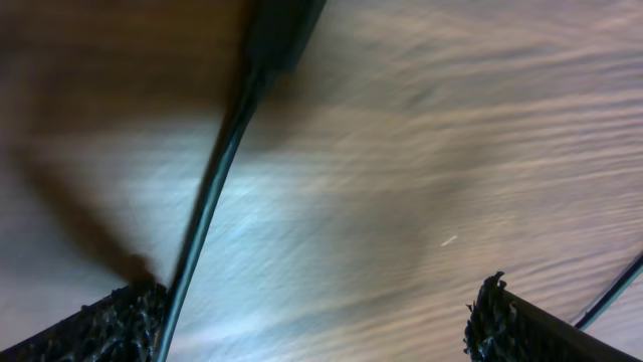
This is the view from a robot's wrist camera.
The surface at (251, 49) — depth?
approx. 7.2 centimeters

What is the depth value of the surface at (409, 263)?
approx. 12.8 centimeters

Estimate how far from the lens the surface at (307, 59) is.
approx. 7.8 centimeters

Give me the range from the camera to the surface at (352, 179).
approx. 9.9 centimeters

